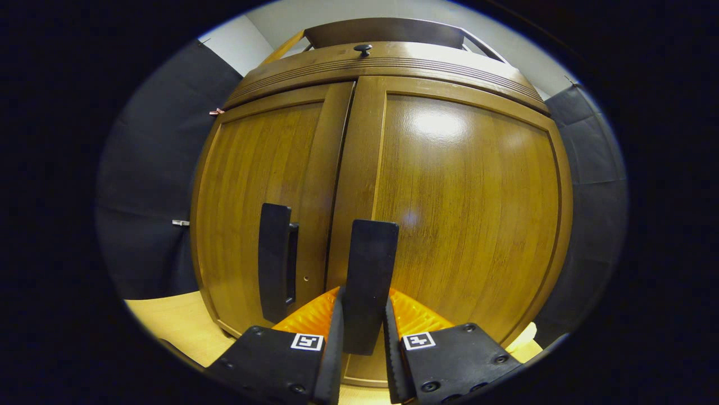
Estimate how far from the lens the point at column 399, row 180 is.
The camera is 140 mm from the point at column 399, row 180.

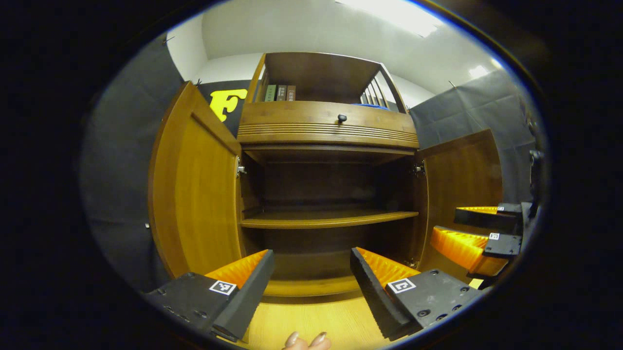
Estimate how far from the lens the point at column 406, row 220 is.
The camera is 468 mm from the point at column 406, row 220.

